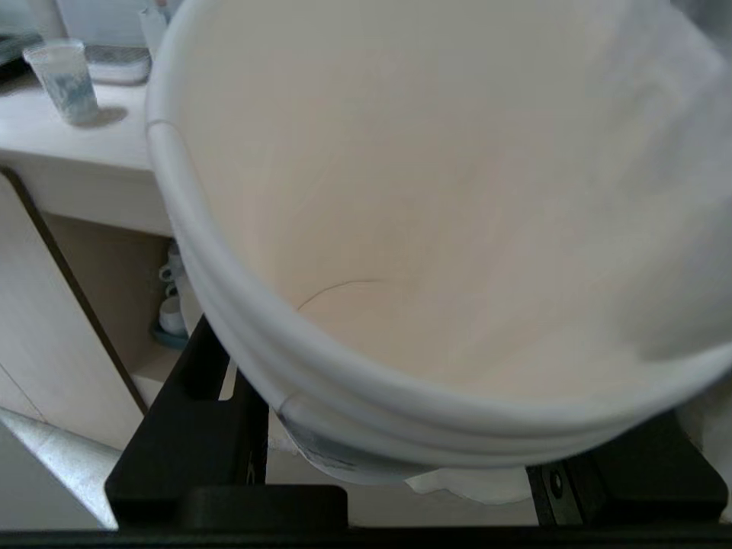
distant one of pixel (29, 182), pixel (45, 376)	Pixel (45, 376).
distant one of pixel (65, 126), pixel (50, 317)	Pixel (50, 317).
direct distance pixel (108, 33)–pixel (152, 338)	22.8 inches.
